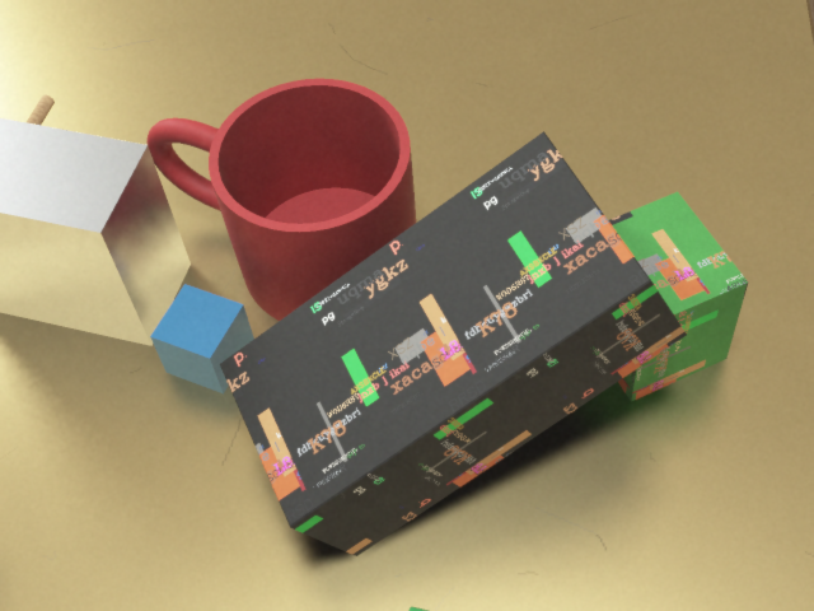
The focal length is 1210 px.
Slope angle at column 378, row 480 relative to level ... 90°
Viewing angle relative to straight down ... 35°
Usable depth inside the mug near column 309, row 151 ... 6 cm
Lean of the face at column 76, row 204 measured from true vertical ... 90°
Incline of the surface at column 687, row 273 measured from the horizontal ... 0°
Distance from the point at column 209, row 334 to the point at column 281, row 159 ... 9 cm
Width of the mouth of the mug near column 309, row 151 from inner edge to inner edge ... 7 cm
